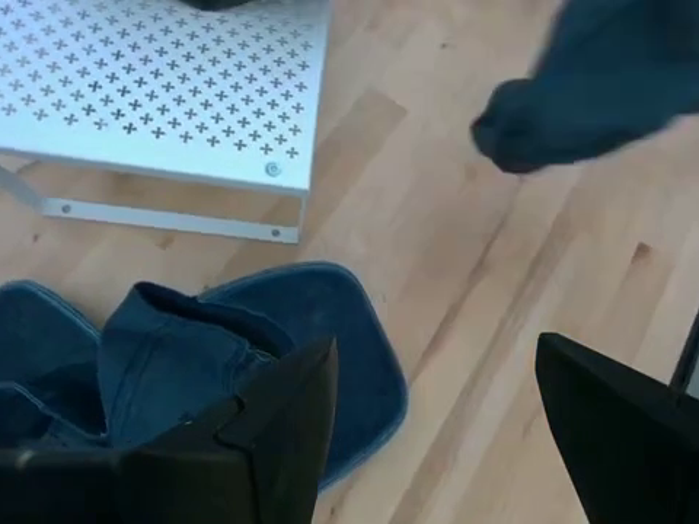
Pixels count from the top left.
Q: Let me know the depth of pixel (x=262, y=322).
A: Approx. 0.378 m.
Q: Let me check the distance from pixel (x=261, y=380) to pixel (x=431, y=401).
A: Approx. 0.359 m.
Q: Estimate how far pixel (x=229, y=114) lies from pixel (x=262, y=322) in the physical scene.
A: Approx. 0.159 m.
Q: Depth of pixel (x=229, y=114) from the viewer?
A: Approx. 0.303 m.
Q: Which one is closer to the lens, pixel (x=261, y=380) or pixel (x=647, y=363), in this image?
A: Pixel (x=261, y=380).
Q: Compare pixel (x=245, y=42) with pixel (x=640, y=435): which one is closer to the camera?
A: Pixel (x=640, y=435).
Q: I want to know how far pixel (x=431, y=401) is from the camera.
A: Approx. 0.413 m.
